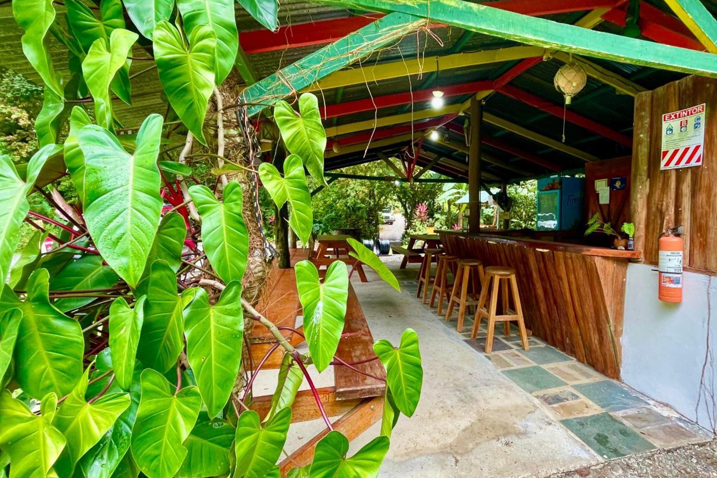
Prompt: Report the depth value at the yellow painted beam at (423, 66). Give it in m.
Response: 4.91 m or so.

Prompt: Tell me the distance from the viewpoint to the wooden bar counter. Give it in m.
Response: 4.64 m, roughly.

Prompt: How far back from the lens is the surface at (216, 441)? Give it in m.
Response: Roughly 1.70 m from the viewpoint.

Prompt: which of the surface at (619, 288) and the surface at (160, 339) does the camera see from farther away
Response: Looks like the surface at (619, 288).

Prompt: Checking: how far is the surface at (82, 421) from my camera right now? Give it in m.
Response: Roughly 1.47 m from the viewpoint.

